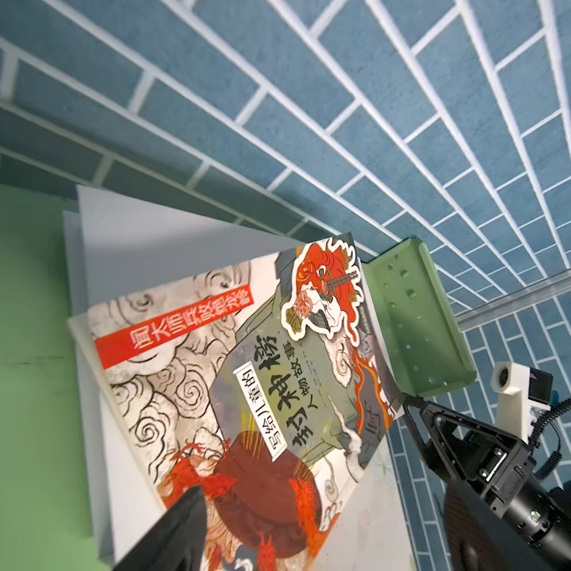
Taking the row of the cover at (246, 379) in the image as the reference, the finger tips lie below it.
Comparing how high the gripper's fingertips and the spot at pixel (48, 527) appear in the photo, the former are higher.
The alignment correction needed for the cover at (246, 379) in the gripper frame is 4.9 cm left and 3.7 cm down.
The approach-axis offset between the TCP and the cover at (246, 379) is 9.2 cm.
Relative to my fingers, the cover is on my left.
